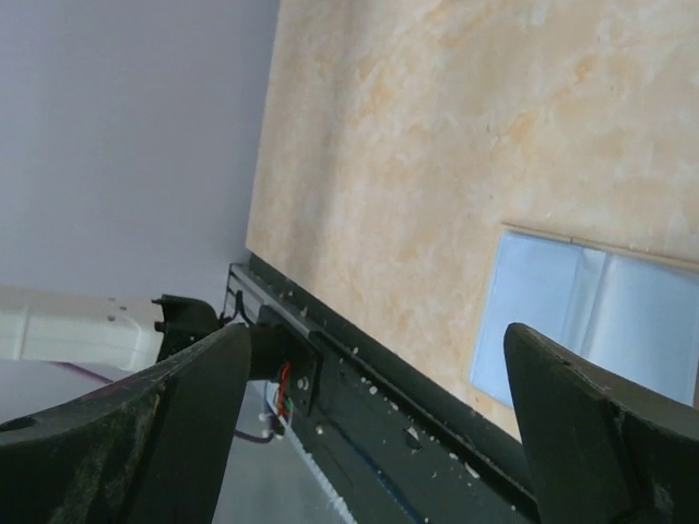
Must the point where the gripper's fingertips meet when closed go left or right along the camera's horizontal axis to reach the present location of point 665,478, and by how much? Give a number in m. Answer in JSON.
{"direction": "right", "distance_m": 0.034}

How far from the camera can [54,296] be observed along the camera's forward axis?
1.476ft

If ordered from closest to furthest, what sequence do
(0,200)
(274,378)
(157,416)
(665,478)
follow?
1. (665,478)
2. (157,416)
3. (274,378)
4. (0,200)

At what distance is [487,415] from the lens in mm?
284

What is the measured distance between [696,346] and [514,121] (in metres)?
0.164

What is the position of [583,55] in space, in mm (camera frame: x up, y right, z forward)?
(111, 126, 243)

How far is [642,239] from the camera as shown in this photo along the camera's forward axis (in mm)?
206

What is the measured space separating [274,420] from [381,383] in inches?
9.32

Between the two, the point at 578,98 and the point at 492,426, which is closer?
the point at 578,98

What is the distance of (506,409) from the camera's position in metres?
0.270

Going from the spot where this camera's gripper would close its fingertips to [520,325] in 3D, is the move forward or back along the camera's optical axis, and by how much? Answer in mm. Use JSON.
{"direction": "back", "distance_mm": 18}

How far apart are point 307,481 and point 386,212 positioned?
0.298 m

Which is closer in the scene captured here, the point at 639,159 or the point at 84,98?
the point at 639,159

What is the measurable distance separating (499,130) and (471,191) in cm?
4.3

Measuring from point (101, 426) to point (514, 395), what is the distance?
4.06 inches

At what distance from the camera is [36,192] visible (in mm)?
692

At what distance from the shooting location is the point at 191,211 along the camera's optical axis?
0.785 m

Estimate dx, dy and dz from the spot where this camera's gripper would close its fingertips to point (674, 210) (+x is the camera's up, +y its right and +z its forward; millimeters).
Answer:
(44, 134, 46)

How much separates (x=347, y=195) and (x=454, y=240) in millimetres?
173

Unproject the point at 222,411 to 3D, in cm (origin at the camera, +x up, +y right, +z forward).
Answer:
(-3.8, -3.2, 12.2)

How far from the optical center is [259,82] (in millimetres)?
789

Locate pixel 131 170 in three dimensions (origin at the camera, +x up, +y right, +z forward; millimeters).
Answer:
(137, -325, 736)

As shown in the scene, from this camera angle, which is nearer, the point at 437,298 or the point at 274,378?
the point at 437,298

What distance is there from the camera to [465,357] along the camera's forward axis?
30.3cm

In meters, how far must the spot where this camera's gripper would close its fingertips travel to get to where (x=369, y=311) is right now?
0.270

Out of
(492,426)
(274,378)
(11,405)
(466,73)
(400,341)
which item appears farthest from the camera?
(11,405)

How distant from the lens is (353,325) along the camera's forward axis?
45.5cm
